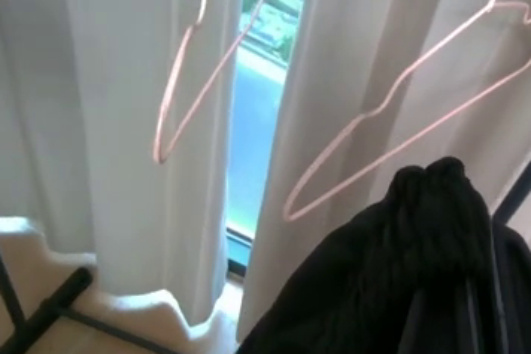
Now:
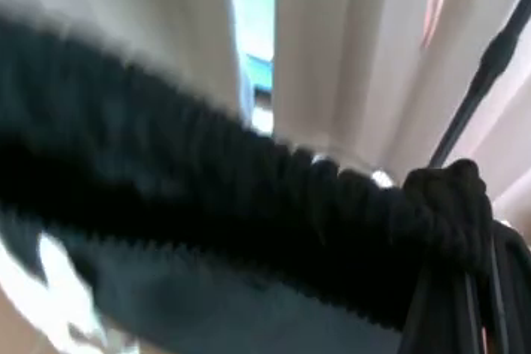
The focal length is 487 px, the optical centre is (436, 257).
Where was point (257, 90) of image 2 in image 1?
[230, 266]
